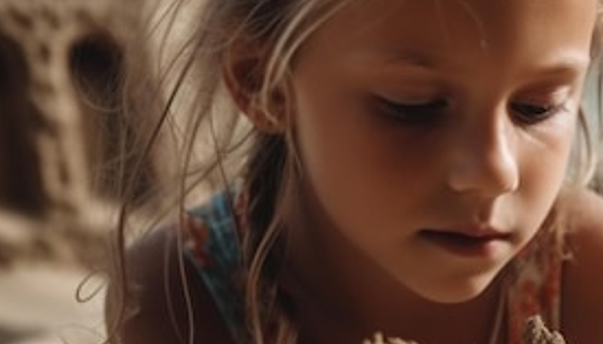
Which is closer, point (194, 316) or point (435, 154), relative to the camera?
point (435, 154)

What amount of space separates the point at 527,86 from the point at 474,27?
0.11 m

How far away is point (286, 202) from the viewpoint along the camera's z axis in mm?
2074

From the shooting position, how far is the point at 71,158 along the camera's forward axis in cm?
728

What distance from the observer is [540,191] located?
5.59 ft

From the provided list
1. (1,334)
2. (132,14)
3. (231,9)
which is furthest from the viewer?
(132,14)

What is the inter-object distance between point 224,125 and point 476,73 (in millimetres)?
739

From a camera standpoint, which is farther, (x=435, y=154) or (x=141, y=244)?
(x=141, y=244)

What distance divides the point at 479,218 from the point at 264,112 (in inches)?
17.5

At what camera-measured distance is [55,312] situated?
624cm

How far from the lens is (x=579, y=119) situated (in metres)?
2.13

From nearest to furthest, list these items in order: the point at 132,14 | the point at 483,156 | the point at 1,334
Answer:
1. the point at 483,156
2. the point at 1,334
3. the point at 132,14

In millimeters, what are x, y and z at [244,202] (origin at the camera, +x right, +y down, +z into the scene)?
(-98, 53, 2207)

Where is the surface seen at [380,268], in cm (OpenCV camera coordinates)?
(12, 15, 198)

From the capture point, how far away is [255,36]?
1.96 metres

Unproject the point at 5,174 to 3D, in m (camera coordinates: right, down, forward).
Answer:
(-1.65, 0.01, 7.26)

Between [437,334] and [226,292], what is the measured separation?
36 cm

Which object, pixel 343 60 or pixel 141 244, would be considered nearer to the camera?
pixel 343 60

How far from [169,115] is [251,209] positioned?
0.70 ft

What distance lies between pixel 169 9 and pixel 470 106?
0.76 meters

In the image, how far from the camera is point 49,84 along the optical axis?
23.9 ft

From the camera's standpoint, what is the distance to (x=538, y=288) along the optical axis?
207 centimetres

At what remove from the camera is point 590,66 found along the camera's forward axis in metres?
2.11
